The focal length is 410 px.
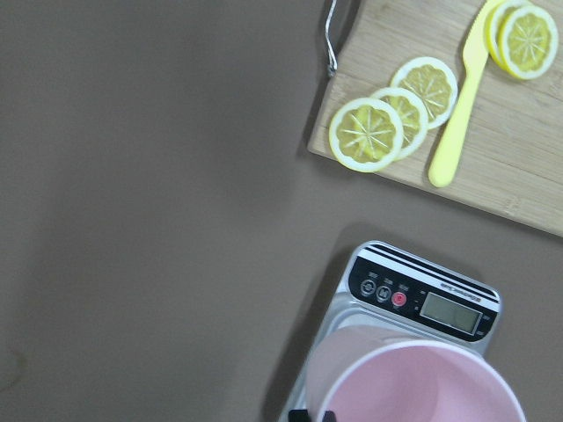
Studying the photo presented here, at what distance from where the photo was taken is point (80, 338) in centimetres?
32.1

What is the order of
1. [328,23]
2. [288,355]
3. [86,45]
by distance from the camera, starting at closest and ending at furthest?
1. [86,45]
2. [328,23]
3. [288,355]

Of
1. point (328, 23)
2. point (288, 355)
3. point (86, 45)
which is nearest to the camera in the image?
point (86, 45)

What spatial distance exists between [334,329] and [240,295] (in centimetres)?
8.1

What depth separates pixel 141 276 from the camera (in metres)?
0.32

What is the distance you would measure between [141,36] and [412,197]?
0.831 feet

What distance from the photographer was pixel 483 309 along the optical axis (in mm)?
351

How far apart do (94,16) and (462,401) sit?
351mm

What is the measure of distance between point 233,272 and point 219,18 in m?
0.20

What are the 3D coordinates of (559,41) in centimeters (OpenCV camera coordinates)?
(23.7, -14.6, 34.6)

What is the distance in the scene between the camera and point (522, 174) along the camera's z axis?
35.0 cm

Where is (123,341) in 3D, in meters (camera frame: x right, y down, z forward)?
(-0.126, 0.102, 0.327)

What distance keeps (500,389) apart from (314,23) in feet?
0.92

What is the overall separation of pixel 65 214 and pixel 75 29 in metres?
0.14

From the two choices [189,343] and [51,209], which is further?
[189,343]

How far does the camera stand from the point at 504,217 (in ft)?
1.21

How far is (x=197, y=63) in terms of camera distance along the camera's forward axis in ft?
1.04

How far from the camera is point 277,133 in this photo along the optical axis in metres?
0.33

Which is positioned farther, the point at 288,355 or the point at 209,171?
the point at 288,355

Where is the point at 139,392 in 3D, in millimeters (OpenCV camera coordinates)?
(-116, 146, 332)

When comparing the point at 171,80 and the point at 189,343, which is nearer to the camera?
the point at 171,80

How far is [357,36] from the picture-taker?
1.042ft

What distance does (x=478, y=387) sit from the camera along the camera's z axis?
20.7 cm
